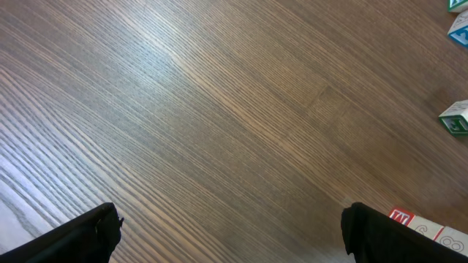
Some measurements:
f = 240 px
How much do the fingers need to go left or right to get in line with the pale wooden cube @ 454,117?
Answer:
right 25 cm
Forward gap along the gripper's pointing direction between gripper tips and the pale wooden cube @ 454,117?
Answer:
about 18 cm
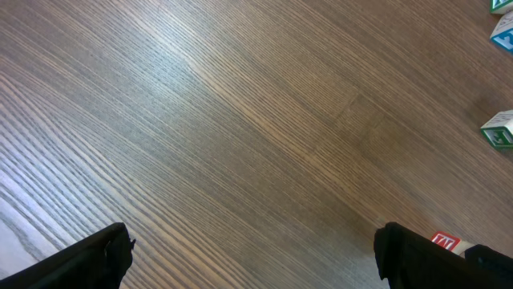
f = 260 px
How much do the fingers need to go left or right to get in line with the green-lettered cube @ 498,128?
Answer:
right 25 cm
Forward gap along the gripper's pointing direction between gripper tips and the green-lettered cube @ 498,128?
Answer:
about 18 cm
